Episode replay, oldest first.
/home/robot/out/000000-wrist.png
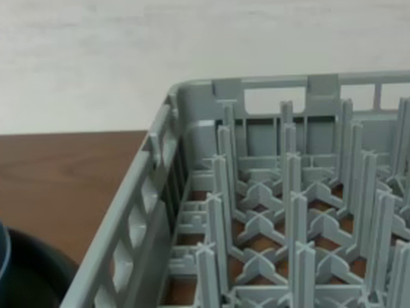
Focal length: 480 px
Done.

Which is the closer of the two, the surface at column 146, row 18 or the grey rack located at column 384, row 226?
the grey rack located at column 384, row 226
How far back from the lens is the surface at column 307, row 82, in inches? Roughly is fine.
18 inches
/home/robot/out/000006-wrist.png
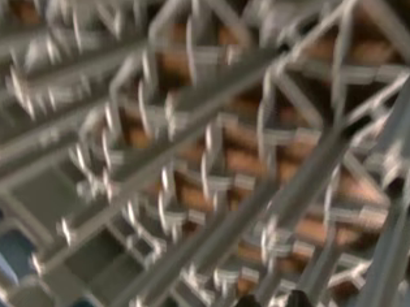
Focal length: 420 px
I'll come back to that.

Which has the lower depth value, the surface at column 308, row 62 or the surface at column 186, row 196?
the surface at column 308, row 62
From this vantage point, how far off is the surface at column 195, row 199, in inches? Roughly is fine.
11 inches
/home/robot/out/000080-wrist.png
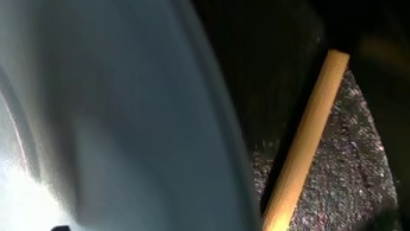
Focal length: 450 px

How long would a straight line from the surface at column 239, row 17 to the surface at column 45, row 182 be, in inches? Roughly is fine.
2 inches
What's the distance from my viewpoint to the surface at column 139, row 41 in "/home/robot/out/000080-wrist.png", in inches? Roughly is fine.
4 inches
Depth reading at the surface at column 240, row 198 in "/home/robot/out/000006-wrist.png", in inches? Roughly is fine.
11 inches
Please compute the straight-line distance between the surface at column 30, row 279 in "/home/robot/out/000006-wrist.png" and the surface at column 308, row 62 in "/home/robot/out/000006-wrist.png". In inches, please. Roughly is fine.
9 inches
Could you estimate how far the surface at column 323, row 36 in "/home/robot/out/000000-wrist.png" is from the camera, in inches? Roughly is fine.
22 inches
